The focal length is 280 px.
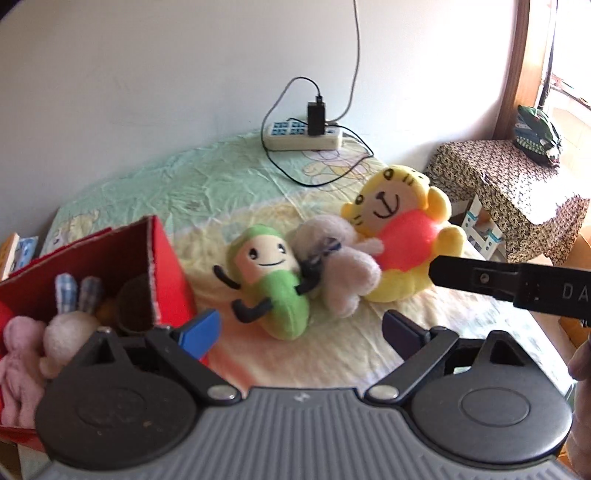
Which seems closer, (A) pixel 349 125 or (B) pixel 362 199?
(B) pixel 362 199

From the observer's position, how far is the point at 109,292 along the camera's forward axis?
0.889 feet

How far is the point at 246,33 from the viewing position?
46.5 centimetres

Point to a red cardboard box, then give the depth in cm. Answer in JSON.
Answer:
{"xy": [163, 266], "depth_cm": 21.9}

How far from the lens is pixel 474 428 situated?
0.042 meters

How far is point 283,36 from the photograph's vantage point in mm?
502

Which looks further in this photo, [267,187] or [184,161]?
[184,161]

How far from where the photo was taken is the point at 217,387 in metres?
0.062

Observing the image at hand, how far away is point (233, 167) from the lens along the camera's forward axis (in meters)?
0.535

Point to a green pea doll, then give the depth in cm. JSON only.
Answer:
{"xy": [272, 286], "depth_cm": 26.3}

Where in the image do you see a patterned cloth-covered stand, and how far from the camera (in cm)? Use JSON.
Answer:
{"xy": [506, 188], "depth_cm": 69.7}

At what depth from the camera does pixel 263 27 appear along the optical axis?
470 millimetres

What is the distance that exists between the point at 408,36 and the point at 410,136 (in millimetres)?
363

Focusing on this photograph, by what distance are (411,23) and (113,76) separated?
78.8 centimetres

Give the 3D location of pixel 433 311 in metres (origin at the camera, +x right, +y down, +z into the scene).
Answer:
(0.156, 0.080, 0.300)

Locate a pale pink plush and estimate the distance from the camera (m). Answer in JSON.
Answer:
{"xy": [342, 264], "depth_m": 0.280}

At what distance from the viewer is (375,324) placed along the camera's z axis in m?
0.297

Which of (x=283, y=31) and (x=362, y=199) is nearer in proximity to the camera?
(x=362, y=199)

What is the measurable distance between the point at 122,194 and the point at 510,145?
143.8 cm

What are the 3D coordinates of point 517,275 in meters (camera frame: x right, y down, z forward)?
(0.130, 0.018, 0.131)

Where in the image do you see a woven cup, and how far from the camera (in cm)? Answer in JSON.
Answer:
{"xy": [135, 307], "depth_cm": 28.1}

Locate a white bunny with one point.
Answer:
[68,325]

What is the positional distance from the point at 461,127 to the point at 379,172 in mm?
880
